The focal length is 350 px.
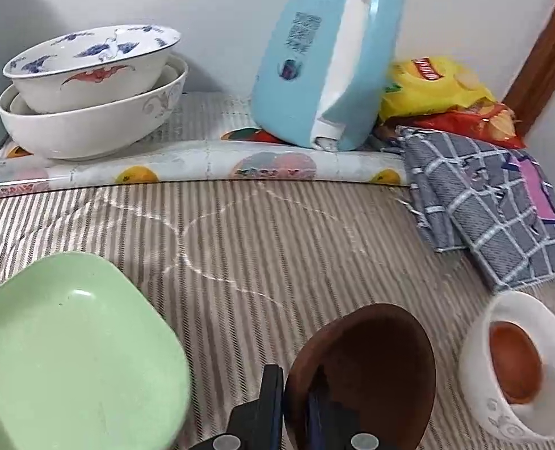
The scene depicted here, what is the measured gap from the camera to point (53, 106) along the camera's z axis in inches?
9.39

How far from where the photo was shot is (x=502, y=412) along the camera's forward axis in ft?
0.53

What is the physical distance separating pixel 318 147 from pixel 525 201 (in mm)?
269

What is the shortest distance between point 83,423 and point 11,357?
2.63 inches

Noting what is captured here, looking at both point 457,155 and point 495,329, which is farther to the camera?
point 457,155

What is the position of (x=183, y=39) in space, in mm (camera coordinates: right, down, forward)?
(-118, -240, 389)

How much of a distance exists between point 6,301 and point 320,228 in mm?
253

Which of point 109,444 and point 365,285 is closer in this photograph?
point 109,444

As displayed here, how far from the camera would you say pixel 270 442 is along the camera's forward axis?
70 mm

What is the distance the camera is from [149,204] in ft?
0.93

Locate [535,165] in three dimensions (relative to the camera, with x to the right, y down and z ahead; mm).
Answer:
(376, -107, 409)

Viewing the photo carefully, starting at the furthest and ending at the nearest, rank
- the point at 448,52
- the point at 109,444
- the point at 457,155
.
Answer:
the point at 448,52
the point at 457,155
the point at 109,444

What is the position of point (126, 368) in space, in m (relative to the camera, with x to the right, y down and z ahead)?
(-0.087, 0.078, 0.174)

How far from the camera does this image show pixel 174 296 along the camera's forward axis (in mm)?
231

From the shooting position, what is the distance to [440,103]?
0.41 meters

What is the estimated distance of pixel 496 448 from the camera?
0.19m

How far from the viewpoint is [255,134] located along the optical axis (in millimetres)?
386

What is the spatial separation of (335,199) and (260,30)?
252 mm

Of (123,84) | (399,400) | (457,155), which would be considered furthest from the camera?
(457,155)

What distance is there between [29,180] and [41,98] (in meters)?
0.07

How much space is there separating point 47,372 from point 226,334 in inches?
4.76

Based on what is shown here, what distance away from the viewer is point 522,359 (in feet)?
0.71

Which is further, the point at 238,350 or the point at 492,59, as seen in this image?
the point at 492,59
